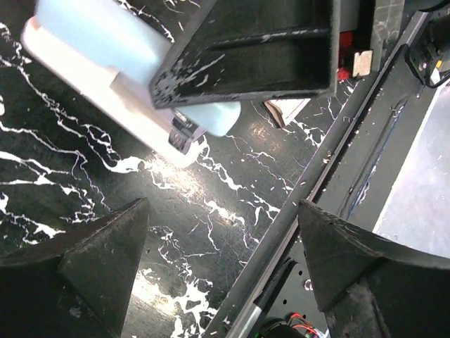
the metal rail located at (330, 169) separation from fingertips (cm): 29.5
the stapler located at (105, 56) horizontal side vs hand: left
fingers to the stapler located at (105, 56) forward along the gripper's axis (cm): 3.7
